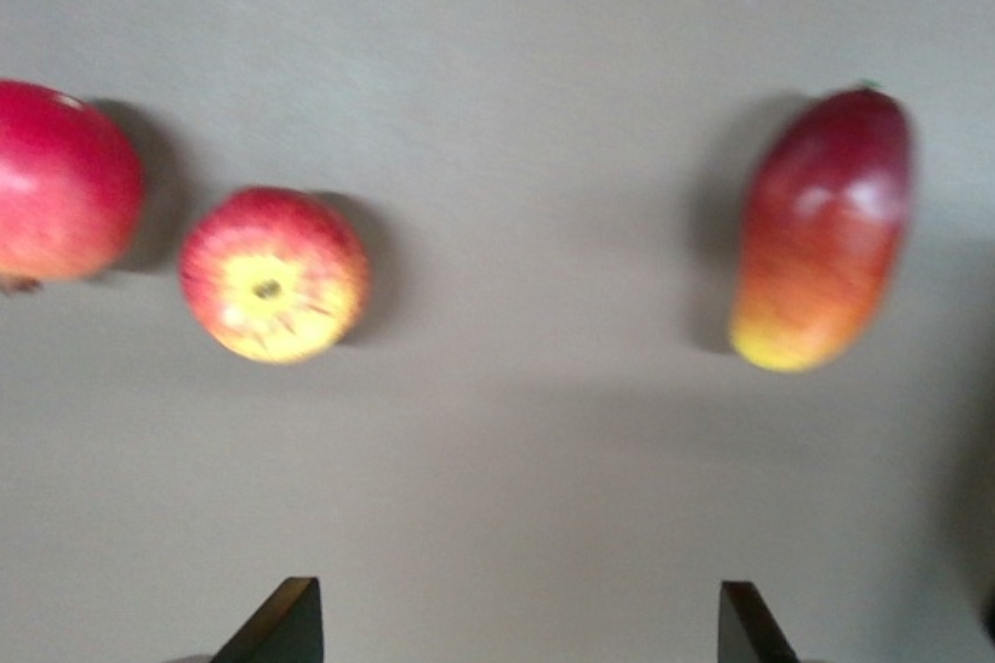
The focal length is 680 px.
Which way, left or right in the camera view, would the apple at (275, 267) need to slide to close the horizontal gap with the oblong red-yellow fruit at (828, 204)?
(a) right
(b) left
(a) right

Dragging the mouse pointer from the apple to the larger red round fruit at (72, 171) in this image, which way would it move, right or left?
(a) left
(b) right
(a) left

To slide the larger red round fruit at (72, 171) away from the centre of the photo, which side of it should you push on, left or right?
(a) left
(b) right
(b) right

